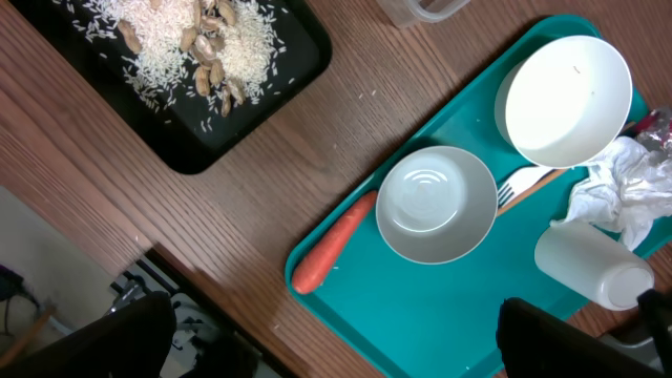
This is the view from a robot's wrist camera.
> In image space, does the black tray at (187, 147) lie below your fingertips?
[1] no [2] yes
1
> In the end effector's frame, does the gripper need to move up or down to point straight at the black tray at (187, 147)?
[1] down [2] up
1
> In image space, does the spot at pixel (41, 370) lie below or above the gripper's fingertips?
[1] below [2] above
1
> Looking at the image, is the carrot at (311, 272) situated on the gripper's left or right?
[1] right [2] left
2
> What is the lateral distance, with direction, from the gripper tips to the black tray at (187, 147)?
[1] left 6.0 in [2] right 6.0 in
1
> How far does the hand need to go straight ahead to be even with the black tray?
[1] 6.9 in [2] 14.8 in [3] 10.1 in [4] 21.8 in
3
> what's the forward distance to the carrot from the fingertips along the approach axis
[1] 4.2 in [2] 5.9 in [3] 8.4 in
3
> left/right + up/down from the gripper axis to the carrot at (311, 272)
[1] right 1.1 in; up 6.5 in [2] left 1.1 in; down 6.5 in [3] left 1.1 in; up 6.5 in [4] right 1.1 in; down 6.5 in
2
